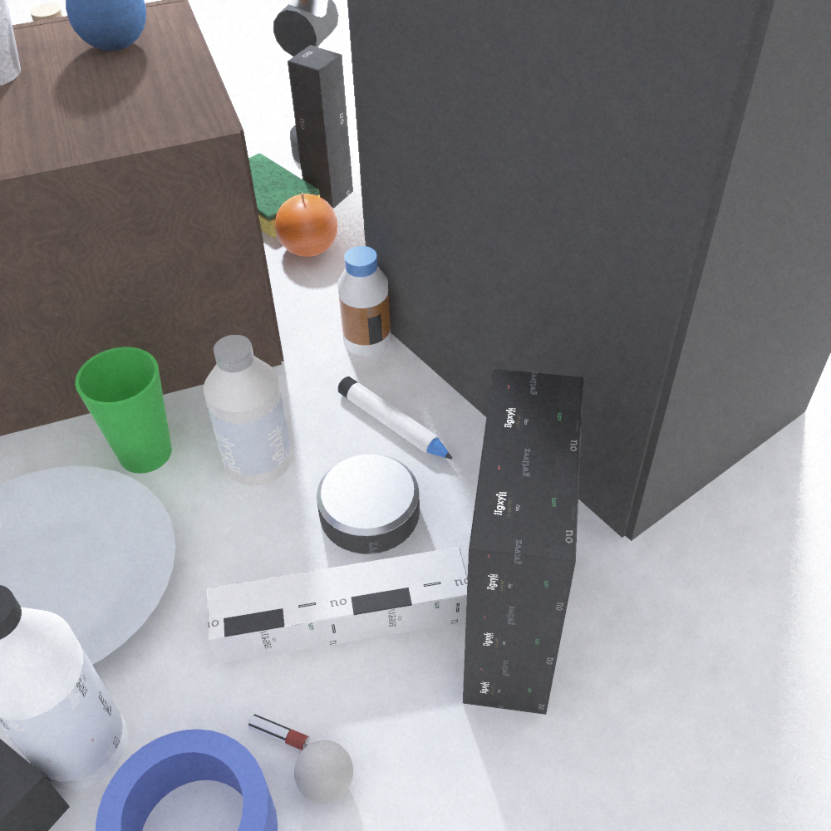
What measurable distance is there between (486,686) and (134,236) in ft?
1.49

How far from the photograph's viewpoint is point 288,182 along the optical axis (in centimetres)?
107.8

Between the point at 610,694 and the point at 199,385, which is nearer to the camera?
the point at 610,694

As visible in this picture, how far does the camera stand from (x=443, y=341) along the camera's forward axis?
86.3 centimetres

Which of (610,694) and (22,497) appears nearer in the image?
(610,694)

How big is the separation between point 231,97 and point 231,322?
544 mm

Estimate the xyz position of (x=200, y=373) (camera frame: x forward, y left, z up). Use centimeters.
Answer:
(89.2, 20.6, 4.0)

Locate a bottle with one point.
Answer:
[364, 303]

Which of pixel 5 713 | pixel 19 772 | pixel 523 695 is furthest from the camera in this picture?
pixel 523 695

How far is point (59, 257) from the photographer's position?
753 millimetres

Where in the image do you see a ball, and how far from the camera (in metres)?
(323, 771), 0.608 metres

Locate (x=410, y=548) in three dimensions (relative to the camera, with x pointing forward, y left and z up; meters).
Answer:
(0.770, 0.004, -0.110)

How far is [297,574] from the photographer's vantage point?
0.71 meters

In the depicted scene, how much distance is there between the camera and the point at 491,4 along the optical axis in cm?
59.3

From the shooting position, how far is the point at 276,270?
1018 millimetres

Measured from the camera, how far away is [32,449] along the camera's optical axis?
2.791ft

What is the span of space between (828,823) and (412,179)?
564mm

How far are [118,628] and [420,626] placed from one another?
23.0 cm

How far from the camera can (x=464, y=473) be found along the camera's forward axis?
0.82 metres
